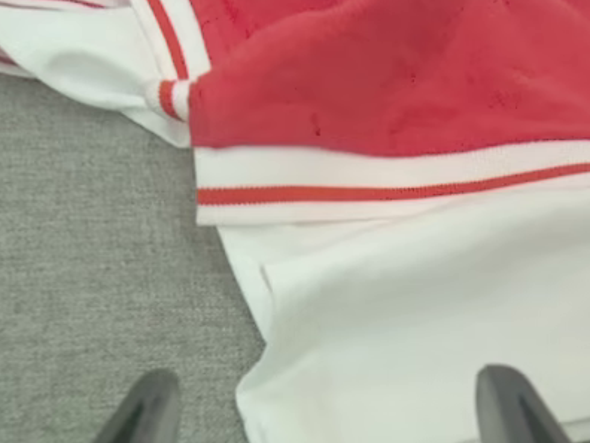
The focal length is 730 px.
1. How far into the scene is the point at (516,191), counting from the camera? [centimeters]
18 centimetres
2. What's the depth to the point at (0,21)? [centimeters]
21 centimetres
3. Which one is farther, camera-wise: the point at (218,425) or the point at (557,149)?
The point at (557,149)
4. Tell me how far into the scene the point at (471,264) sits, measured from the camera. [centimeters]
17 centimetres
5. distance camera the point at (102,328)
[centimeters]
16 centimetres
6. How far off is the point at (207,278) from whoever took this picture? [centimeters]
18 centimetres
